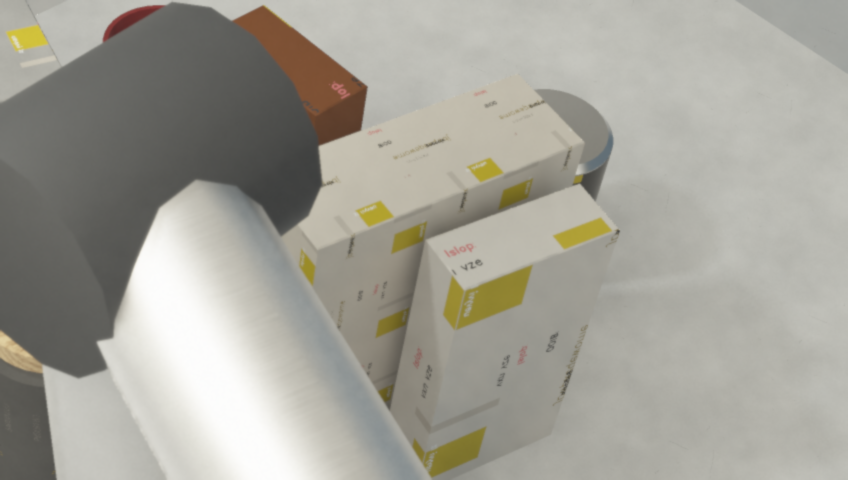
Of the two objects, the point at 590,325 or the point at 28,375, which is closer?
the point at 28,375

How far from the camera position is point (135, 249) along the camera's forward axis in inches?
18.89

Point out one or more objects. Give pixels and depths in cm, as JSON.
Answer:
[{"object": "box", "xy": [499, 329], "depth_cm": 80.7}]

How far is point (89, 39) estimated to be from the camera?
1.107 meters

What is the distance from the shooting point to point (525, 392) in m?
0.874

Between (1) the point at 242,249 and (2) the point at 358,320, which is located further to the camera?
(2) the point at 358,320

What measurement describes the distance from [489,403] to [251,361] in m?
0.409

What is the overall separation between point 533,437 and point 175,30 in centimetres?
46.5

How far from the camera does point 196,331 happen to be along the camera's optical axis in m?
0.469

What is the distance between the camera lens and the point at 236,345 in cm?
46.5

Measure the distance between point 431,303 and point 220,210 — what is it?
1.027 ft

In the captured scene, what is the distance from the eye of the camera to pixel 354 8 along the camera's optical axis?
1169mm

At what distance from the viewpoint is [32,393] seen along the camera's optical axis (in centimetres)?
77.3

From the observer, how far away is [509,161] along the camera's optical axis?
79.8 centimetres

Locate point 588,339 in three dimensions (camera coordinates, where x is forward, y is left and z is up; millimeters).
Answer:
(986, -102, -62)

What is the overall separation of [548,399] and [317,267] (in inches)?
8.00

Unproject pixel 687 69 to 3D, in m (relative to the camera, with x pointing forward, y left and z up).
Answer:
(1.175, -0.195, 0.126)

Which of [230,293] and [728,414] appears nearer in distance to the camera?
[230,293]
